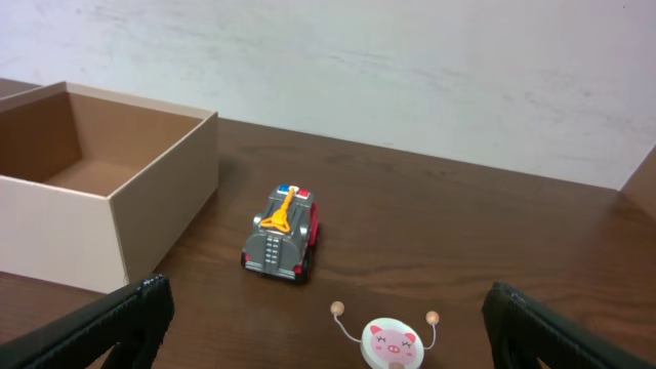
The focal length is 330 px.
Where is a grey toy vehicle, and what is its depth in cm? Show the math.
Location: (279, 250)
Edge pixels: (272, 274), (294, 187)
Size in the image = sqrt((294 - 272)^2 + (274 - 187)^2) = 90 px
Real size: about 8.1 cm
Distance from the camera = focal length * real size / size in the image = 330 * 8.1 / 90 = 29.7 cm
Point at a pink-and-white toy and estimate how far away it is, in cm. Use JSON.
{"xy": [393, 347], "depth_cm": 26.0}
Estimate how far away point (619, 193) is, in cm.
60.9
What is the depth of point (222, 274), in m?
0.308
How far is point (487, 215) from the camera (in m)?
0.467
